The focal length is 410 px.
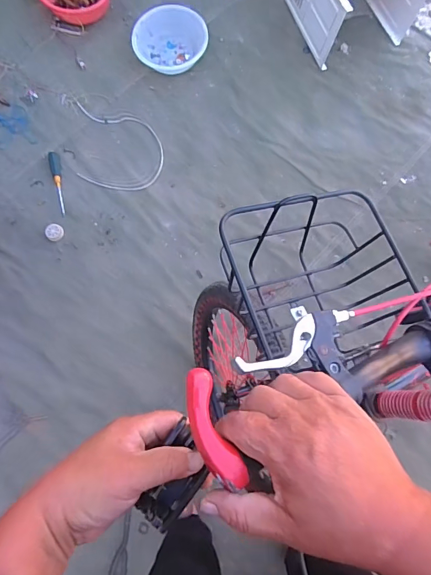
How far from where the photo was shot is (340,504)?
0.238 metres

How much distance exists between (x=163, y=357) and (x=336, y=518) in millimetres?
970

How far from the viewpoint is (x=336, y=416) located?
276 mm

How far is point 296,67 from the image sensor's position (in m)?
1.343

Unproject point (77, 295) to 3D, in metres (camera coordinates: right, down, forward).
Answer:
(-0.400, 0.023, 1.191)

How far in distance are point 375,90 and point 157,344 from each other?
1.078 metres

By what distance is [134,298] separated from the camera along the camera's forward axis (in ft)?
3.921

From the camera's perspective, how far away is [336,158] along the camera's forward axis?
128.9 centimetres

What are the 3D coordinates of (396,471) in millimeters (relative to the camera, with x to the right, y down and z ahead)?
(115, 117, 261)

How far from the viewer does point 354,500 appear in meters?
0.240

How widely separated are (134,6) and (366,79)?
2.664 ft

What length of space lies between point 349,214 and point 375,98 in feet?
1.396

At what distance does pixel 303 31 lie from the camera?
1360 mm

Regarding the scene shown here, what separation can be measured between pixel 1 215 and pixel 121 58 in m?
0.634

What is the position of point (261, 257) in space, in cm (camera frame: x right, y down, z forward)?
(13.5, -9.0, 120.4)

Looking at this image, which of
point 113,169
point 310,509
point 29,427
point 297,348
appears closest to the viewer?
point 310,509

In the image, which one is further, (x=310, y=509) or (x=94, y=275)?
(x=94, y=275)

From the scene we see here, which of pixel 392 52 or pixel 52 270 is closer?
pixel 52 270

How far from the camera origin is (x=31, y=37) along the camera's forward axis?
1306 millimetres

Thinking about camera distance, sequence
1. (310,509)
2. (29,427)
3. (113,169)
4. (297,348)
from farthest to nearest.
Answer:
(113,169)
(29,427)
(297,348)
(310,509)

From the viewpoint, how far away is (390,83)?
1.336 metres

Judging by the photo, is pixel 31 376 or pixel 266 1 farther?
pixel 266 1

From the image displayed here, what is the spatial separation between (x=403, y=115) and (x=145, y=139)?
84.1 cm
